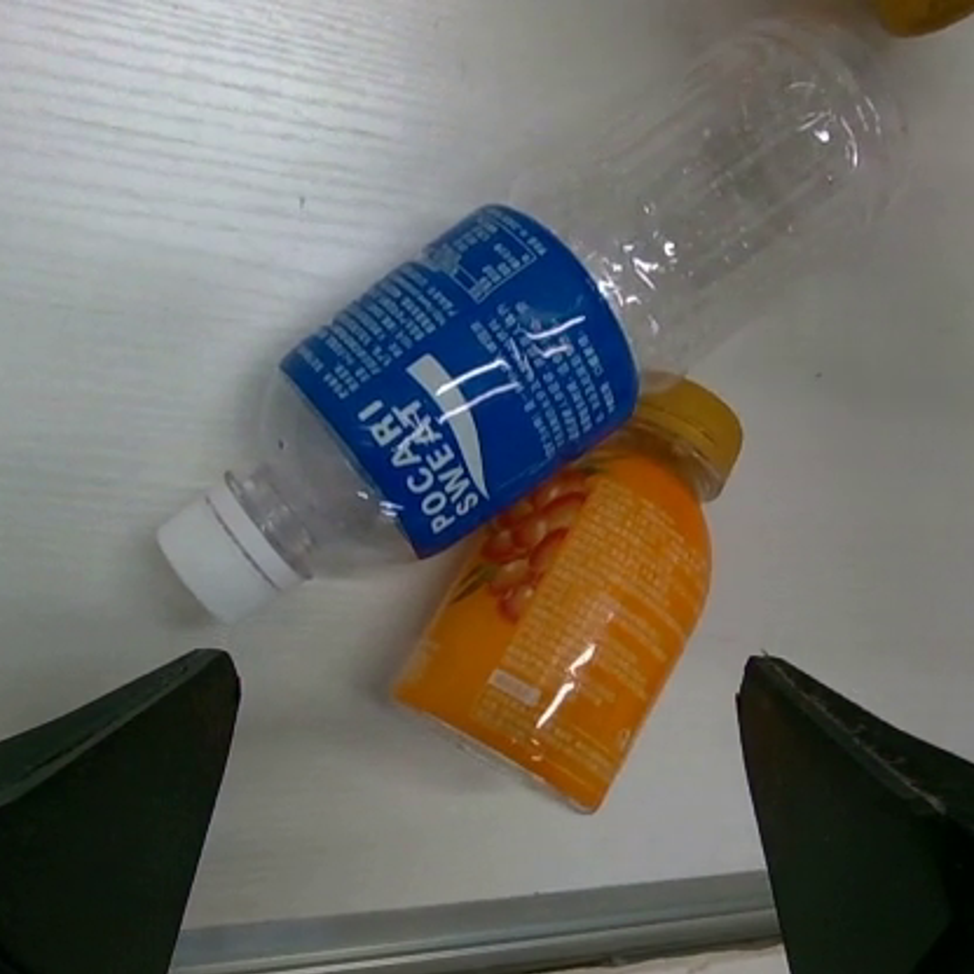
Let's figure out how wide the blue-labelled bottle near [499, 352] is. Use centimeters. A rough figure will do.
Probably around 6 centimeters.
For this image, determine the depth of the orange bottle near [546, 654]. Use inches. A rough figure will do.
9 inches or so.
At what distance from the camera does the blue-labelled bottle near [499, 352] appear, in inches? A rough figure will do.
8 inches, roughly.
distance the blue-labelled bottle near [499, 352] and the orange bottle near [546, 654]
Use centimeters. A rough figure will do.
Best guess: 7 centimeters.
